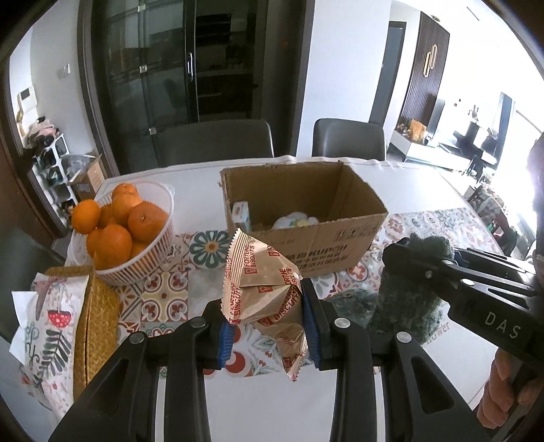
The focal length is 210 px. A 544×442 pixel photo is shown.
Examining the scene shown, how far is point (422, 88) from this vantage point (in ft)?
5.71

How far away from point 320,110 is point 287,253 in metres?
1.40

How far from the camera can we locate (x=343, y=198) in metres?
0.40

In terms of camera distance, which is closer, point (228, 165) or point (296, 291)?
point (296, 291)

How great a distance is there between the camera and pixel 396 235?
46.0 centimetres

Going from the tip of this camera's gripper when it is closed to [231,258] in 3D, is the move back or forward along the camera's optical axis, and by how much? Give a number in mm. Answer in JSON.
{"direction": "back", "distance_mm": 21}

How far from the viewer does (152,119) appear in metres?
1.19

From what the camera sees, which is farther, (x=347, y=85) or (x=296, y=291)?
(x=347, y=85)

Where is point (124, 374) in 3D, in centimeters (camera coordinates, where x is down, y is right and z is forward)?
(5.2, -5.3, 4.8)

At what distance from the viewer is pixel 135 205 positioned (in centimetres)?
32.7

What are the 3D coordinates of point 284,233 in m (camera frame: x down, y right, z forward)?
(0.002, 0.017, 0.245)

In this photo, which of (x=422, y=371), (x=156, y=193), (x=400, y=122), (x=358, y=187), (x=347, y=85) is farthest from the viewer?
(x=400, y=122)

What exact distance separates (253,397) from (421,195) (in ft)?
2.51

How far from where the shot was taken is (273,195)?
1.267 ft

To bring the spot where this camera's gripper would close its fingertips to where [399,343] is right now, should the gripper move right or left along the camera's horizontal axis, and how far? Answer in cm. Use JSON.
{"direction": "right", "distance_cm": 4.9}

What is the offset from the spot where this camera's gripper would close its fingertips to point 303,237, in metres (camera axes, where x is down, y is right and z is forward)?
(-0.027, 0.043, 0.130)

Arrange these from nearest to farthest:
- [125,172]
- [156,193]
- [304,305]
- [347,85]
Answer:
[304,305] → [156,193] → [347,85] → [125,172]

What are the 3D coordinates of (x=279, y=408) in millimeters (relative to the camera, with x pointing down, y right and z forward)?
(256, 15, 221)

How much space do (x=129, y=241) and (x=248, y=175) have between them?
0.23 m

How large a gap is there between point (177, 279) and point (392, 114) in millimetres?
3167

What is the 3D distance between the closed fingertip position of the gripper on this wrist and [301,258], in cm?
17.7

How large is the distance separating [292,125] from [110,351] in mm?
1568

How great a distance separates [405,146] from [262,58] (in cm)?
203.5

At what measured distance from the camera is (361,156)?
76.7 centimetres

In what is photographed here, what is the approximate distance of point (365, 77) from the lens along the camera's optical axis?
110.7cm

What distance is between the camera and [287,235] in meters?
0.25
